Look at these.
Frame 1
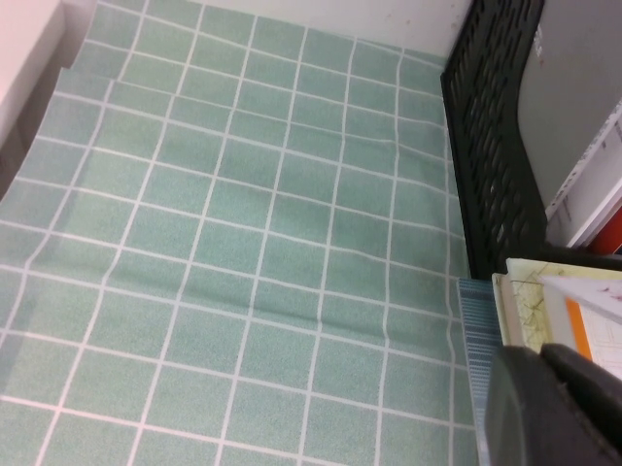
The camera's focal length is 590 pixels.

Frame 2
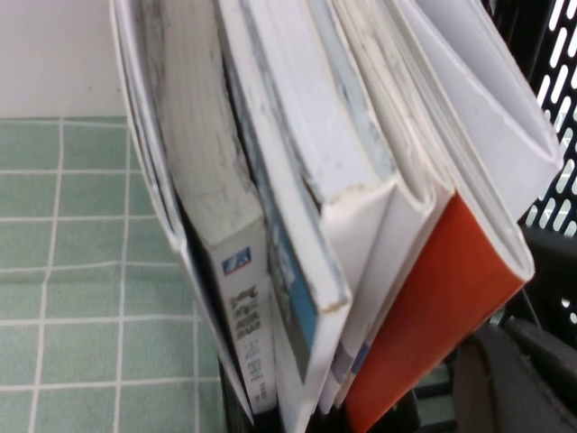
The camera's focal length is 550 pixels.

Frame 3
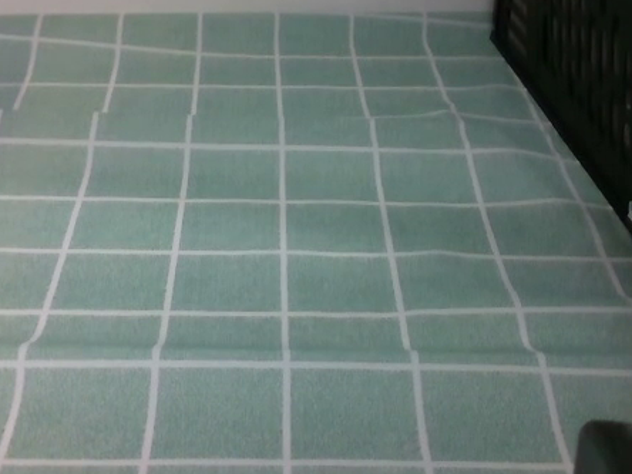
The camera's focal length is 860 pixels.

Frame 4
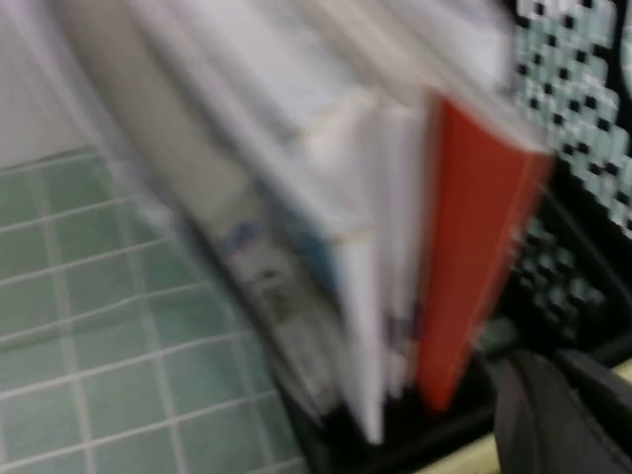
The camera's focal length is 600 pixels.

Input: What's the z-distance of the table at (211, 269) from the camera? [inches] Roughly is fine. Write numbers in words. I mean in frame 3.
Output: fifteen inches
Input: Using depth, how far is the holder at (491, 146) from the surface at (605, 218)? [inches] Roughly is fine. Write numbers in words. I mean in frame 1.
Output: five inches
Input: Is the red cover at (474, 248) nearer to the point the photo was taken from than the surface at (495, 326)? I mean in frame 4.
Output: yes
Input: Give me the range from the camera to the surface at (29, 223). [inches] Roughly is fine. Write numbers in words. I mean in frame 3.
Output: sixteen inches
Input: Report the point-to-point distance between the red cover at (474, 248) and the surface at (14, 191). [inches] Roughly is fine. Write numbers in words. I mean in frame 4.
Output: sixteen inches
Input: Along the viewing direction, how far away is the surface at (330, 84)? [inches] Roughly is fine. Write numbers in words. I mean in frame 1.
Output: twenty-two inches
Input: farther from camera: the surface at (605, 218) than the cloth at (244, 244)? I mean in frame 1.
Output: no
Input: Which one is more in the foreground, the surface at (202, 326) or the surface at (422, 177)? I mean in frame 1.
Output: the surface at (202, 326)
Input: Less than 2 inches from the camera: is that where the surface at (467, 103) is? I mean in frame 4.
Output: no
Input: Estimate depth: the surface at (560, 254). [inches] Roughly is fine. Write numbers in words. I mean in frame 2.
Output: sixteen inches
